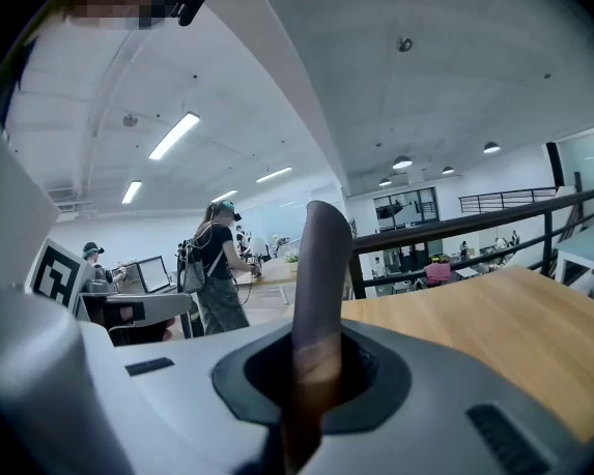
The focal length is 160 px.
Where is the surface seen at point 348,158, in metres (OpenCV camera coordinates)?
(1.763, -2.790, 4.959)

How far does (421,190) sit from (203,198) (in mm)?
9135

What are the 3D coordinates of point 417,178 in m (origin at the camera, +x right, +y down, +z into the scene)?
(4.887, -2.505, 5.121)

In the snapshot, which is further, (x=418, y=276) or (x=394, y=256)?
(x=394, y=256)

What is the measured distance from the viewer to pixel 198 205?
18.262 feet

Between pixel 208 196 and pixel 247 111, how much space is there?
4.190 m

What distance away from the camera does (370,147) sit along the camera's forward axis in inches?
170.48

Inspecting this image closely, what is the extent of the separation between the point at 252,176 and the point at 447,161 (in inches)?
306.38

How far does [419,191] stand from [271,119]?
6.454m

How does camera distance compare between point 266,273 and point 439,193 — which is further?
point 439,193

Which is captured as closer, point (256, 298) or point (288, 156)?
point (256, 298)

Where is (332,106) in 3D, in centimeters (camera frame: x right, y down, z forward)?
(66.9, -281.1, 269.9)

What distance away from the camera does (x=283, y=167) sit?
527.1 cm

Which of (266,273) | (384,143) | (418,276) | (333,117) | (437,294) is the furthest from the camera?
(384,143)

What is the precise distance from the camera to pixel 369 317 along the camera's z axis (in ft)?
1.649

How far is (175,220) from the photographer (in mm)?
4923

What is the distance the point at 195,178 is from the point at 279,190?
2.949m

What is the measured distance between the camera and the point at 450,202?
4.905 meters

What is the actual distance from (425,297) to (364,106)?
394.5 centimetres

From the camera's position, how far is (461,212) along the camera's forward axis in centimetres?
472.1

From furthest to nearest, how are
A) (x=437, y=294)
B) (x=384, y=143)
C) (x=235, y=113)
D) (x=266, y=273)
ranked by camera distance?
1. (x=384, y=143)
2. (x=235, y=113)
3. (x=266, y=273)
4. (x=437, y=294)

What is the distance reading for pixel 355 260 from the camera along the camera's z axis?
2.407 feet

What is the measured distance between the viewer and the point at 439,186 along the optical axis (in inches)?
197.97
